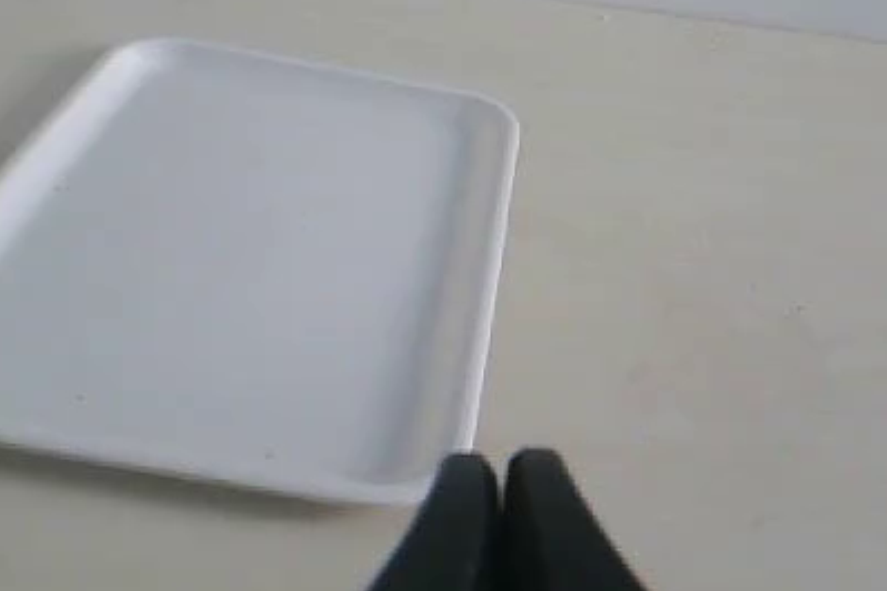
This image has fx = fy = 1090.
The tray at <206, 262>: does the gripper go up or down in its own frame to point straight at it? down
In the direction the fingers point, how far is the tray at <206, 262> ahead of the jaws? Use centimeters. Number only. 29
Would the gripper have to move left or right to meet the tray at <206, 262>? left
